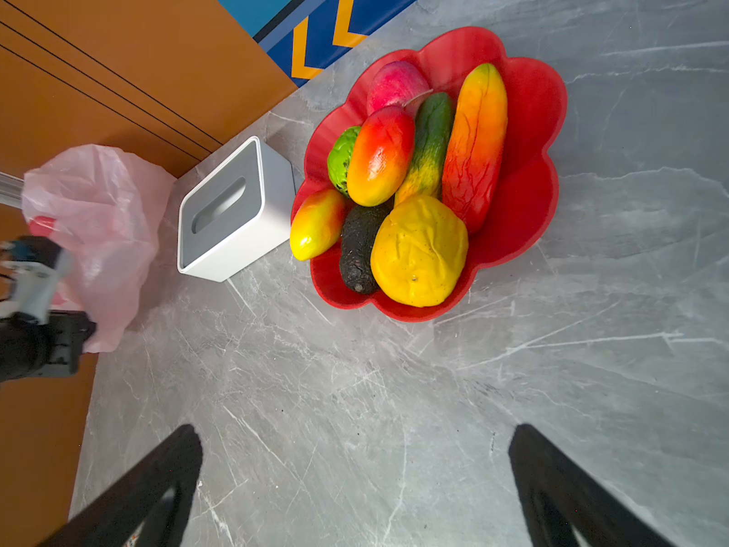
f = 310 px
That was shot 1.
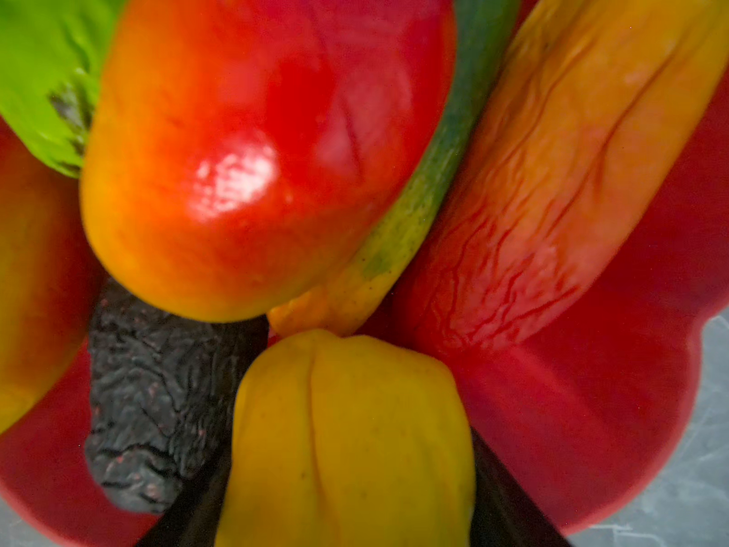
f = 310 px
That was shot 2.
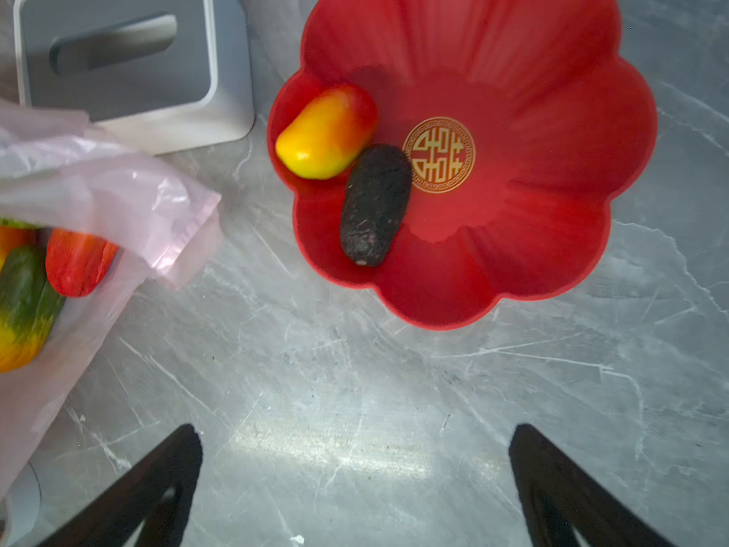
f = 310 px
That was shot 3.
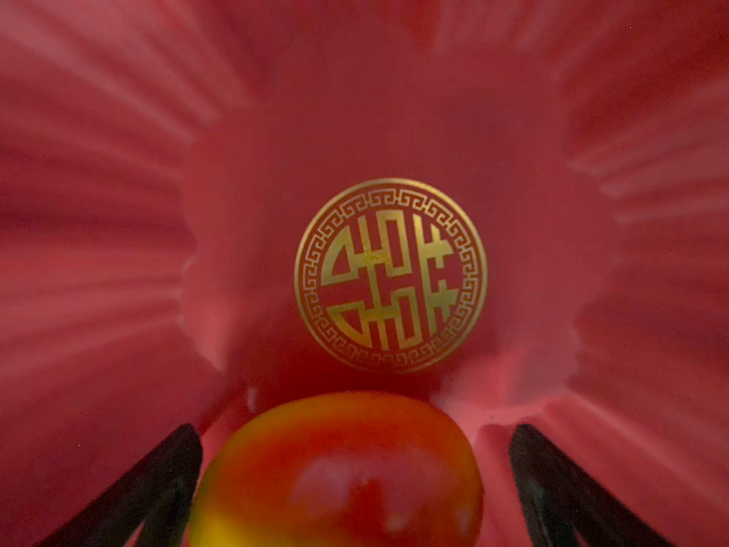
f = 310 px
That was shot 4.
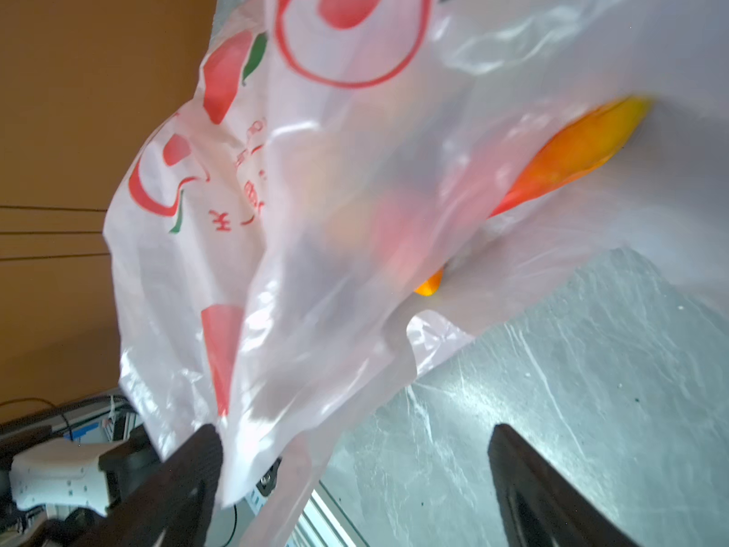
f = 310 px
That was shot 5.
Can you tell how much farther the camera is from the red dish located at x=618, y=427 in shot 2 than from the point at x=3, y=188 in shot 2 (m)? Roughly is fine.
0.03 metres.
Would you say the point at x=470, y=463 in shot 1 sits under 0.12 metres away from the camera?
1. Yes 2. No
2.
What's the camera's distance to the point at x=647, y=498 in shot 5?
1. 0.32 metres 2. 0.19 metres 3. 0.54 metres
2.
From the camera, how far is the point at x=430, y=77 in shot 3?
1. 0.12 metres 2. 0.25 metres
2.
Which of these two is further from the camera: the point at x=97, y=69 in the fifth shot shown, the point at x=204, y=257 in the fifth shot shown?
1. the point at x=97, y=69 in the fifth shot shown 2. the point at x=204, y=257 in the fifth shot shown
1.
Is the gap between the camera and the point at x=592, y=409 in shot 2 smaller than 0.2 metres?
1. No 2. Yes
2.
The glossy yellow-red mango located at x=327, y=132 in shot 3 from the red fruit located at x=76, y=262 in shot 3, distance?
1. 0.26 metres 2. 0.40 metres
1.
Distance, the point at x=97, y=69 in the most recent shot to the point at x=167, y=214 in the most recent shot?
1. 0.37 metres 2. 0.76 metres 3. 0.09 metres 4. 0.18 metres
1.
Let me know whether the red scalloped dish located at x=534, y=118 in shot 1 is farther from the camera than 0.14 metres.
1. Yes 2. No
1.
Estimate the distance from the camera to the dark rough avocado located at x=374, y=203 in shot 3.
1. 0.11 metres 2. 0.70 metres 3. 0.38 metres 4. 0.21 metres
4.
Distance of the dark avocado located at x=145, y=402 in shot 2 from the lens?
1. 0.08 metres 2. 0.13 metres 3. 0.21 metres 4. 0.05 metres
1.
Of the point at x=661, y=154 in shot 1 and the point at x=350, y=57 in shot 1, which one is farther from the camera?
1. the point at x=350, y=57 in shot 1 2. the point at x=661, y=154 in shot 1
1.
